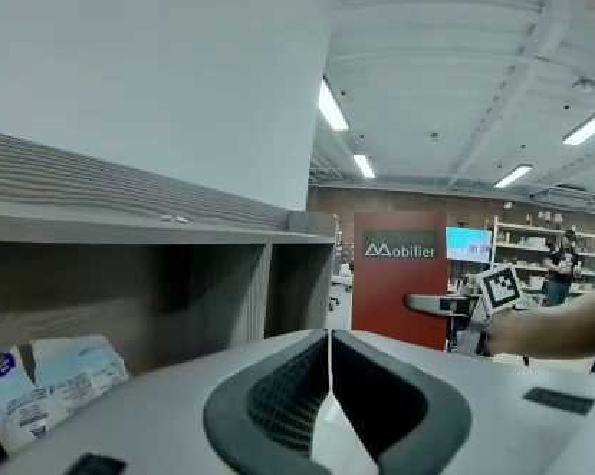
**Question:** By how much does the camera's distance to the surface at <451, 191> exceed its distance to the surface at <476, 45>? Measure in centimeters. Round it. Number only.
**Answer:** 278

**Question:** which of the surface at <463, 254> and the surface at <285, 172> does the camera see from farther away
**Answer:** surface at <463, 254>

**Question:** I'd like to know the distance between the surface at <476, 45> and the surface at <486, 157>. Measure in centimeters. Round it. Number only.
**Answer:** 250

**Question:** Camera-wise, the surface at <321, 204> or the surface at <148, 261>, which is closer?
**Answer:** surface at <148, 261>

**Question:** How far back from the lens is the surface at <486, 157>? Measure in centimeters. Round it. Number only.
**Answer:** 273

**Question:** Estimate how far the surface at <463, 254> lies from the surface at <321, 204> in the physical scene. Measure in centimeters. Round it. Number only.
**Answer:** 329

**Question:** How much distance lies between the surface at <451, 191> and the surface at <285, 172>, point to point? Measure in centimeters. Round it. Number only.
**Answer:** 468

